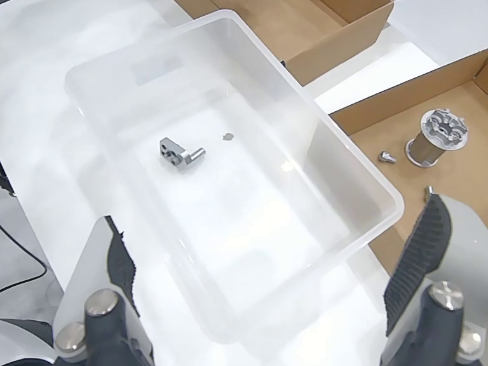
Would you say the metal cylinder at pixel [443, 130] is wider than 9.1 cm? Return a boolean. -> false
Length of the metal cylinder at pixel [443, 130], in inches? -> 3.1 in
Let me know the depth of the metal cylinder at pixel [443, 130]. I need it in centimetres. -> 34.8 cm
